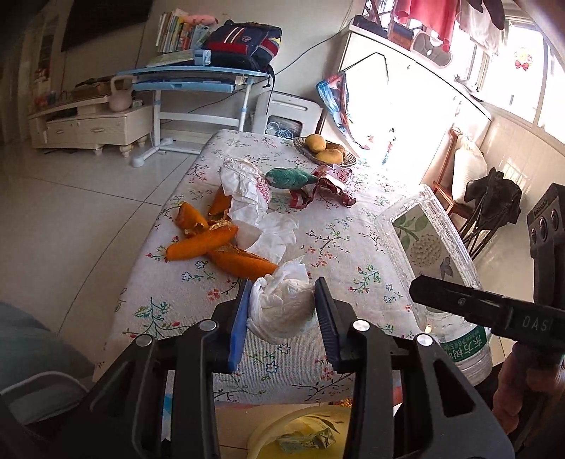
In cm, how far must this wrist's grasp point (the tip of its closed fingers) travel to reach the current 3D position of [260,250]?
7.3

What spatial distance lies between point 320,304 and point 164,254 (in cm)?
15.1

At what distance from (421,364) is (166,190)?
1.10 metres

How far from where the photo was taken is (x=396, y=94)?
91.9 centimetres

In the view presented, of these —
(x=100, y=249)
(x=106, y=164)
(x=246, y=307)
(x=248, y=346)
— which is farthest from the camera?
(x=106, y=164)

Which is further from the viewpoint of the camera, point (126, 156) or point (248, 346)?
point (126, 156)

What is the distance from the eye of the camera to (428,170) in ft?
3.92

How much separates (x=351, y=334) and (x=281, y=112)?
119.7 cm

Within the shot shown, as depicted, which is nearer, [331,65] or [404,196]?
[404,196]

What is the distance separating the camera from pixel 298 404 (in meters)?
0.14

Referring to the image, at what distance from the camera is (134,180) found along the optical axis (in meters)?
0.95

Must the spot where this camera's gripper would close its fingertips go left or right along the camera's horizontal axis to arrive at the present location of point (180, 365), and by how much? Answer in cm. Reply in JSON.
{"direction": "left", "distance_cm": 3.2}

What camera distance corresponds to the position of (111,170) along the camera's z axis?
96.6 centimetres

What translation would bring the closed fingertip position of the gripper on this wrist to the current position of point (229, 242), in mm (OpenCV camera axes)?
(-47, -23, 64)

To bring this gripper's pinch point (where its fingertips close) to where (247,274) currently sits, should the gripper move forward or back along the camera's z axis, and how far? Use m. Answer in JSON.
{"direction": "forward", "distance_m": 0.047}

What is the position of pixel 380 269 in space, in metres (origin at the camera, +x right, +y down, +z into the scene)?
(0.117, 0.048, 0.236)

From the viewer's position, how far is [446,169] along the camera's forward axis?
1130mm

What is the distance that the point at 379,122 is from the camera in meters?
1.03

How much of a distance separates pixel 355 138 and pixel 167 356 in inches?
48.89

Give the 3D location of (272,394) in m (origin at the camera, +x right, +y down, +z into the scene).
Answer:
(-0.007, 0.124, 0.129)

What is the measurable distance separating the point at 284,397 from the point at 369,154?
4.147 feet

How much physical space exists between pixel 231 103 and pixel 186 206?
4.190ft

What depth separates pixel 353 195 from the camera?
36.5 cm

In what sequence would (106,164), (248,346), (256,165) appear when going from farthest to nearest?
(106,164) > (256,165) > (248,346)

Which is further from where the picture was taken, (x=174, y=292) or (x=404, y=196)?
(x=404, y=196)

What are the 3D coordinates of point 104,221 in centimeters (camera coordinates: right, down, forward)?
(-74.8, -3.4, 69.9)

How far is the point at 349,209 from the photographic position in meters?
0.33
